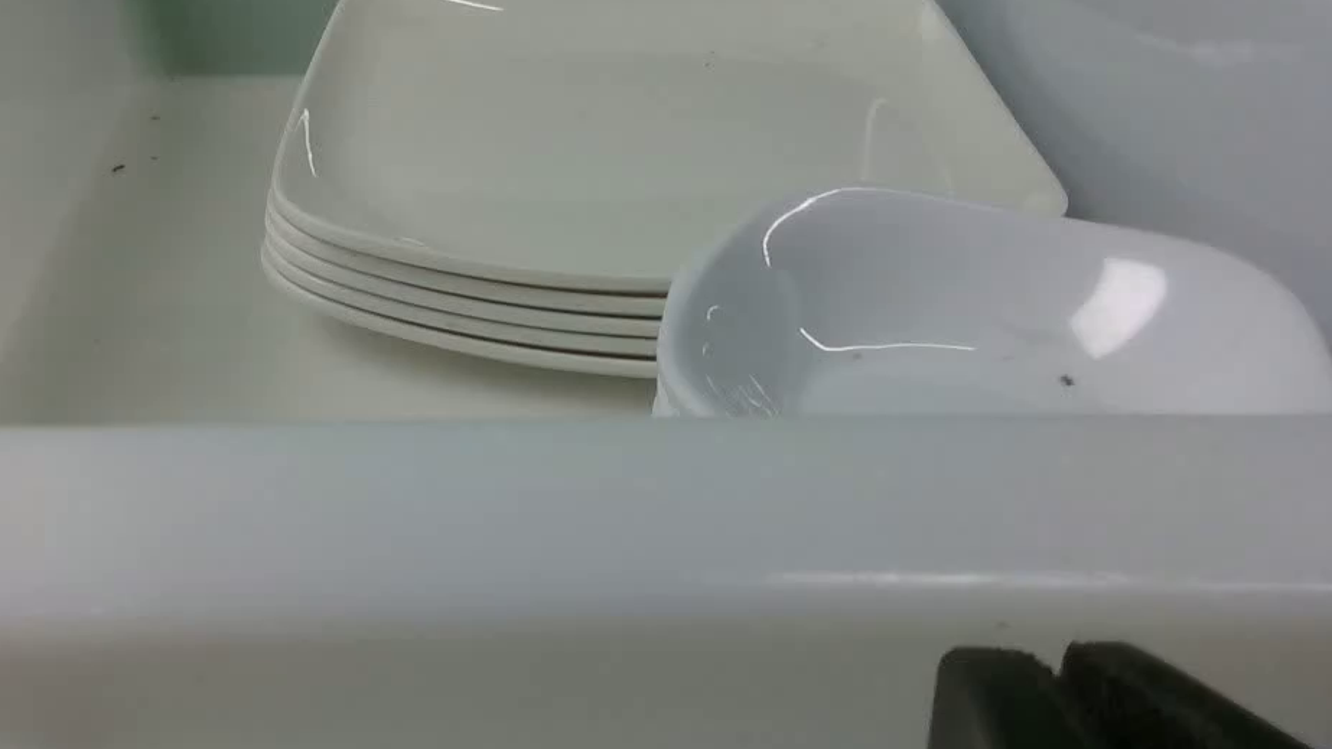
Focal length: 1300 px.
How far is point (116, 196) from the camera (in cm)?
50.2
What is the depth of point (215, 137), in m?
0.547
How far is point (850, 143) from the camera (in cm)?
45.7
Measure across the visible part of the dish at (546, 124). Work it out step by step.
Real span ≈ 23.9 cm
Edges: (288, 128), (1023, 135)
Span in the image = sqrt((1023 - 288)^2 + (135 - 128)^2) = 735 px
